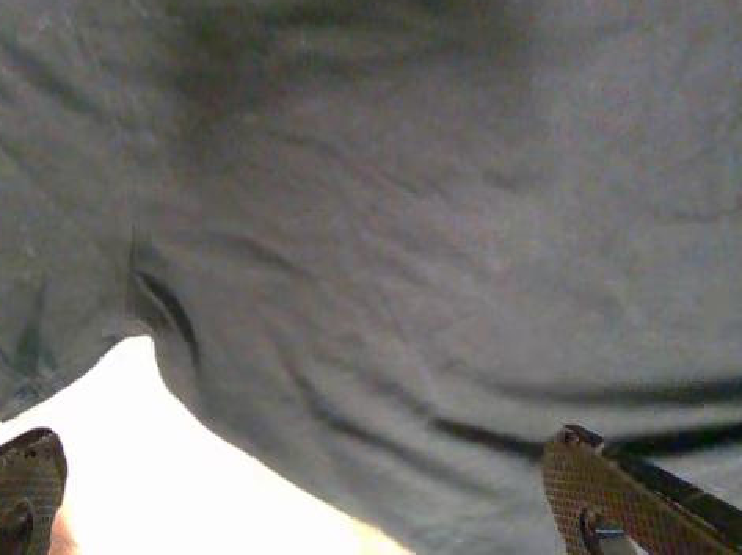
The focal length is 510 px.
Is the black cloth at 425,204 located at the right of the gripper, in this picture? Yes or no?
yes
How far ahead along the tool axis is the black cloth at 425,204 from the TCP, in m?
0.161 m
